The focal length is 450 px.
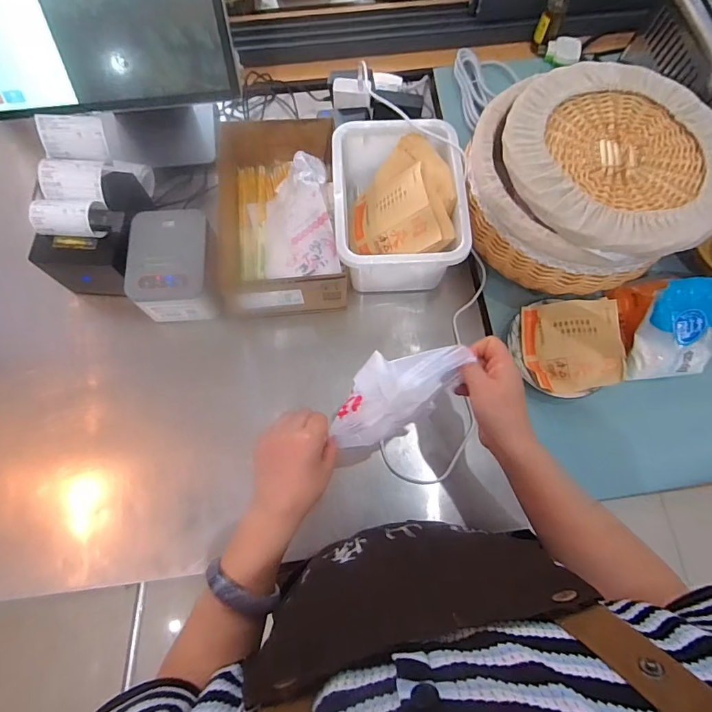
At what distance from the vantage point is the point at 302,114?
0.83 m

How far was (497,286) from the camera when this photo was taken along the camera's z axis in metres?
0.71

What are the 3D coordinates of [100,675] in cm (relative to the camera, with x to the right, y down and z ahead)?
(-76.6, 96.0, 133.7)

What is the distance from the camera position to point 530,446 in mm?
433

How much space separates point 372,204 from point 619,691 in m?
0.64

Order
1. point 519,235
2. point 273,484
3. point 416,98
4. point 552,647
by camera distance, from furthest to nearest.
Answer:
point 416,98 > point 519,235 > point 273,484 > point 552,647

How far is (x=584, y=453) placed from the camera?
2.196 ft

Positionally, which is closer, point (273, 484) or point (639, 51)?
point (273, 484)

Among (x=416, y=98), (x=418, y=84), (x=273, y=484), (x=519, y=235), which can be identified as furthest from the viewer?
(x=418, y=84)

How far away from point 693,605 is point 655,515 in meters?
1.38

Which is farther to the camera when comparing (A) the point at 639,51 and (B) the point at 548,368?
(A) the point at 639,51

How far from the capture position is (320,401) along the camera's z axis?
0.67m

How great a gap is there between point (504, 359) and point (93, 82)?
667 millimetres

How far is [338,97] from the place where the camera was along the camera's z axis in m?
0.73

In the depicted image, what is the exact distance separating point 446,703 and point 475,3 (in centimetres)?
105.5

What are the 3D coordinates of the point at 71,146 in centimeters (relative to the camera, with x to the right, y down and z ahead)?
(-39.8, -29.4, 62.3)

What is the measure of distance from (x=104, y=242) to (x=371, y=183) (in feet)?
1.35

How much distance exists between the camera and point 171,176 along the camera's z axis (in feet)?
2.52

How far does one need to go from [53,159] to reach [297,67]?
45.2cm

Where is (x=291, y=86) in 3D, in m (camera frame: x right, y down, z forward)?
(-0.120, -0.502, 0.832)

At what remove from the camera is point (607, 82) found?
0.61 m

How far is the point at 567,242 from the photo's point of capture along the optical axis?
1.817ft
